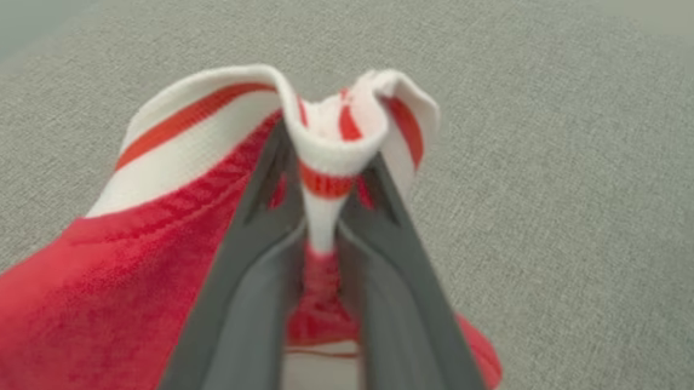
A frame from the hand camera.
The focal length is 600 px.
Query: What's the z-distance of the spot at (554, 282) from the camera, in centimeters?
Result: approx. 33.4 centimeters
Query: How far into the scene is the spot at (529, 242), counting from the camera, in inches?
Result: approx. 13.6 inches
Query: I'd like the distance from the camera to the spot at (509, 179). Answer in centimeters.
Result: approx. 36.9 centimeters
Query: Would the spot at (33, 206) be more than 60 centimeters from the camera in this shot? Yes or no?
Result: no
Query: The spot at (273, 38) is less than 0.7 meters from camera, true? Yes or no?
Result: yes
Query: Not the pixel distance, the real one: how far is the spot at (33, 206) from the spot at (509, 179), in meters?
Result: approx. 0.277 meters
